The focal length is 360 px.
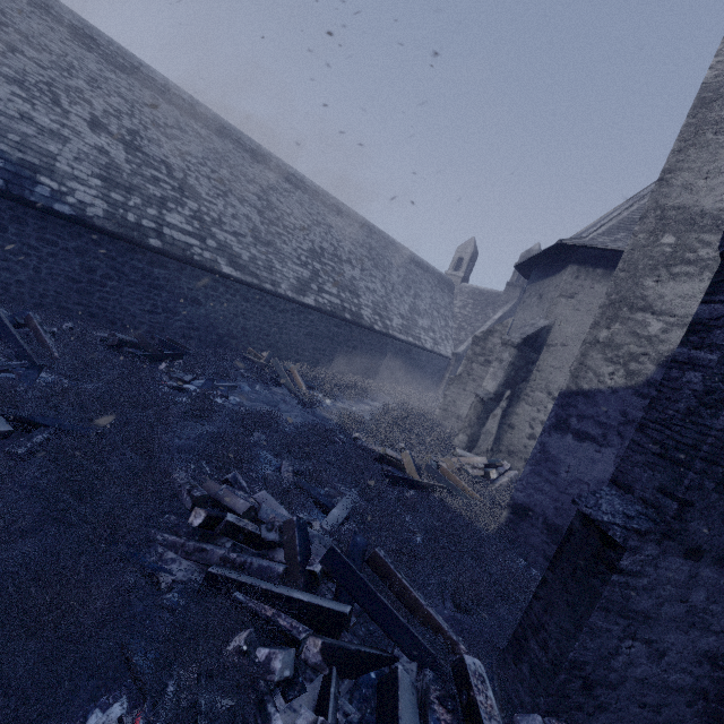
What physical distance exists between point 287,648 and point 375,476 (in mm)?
3884

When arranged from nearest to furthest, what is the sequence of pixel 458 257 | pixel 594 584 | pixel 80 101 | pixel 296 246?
pixel 594 584, pixel 80 101, pixel 296 246, pixel 458 257

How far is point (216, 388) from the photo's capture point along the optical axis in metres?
9.03

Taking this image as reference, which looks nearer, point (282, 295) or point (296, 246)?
point (282, 295)

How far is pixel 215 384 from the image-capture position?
9.23m

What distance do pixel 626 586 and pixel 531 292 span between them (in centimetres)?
1198

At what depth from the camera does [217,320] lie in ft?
40.0

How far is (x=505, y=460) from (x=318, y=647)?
9.00 metres

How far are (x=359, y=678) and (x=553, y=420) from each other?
208 inches

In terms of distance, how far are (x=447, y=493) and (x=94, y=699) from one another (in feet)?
19.4

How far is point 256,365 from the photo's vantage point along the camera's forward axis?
466 inches

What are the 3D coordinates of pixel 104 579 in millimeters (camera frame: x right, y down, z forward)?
(-2123, 1796, 2986)

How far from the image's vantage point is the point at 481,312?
2694 cm

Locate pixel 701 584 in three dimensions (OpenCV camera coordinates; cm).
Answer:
(290, 189, 309)

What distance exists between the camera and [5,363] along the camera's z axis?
6152 millimetres

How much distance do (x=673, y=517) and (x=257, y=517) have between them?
13.0 feet

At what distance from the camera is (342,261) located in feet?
59.4

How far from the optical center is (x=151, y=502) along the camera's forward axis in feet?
14.1

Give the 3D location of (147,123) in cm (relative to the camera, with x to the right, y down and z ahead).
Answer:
(-733, -814, 1238)

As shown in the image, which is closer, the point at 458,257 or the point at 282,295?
the point at 282,295

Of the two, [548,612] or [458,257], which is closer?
[548,612]

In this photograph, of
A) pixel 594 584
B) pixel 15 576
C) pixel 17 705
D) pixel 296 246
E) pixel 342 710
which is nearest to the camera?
pixel 17 705

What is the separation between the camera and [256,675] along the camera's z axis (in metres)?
2.63
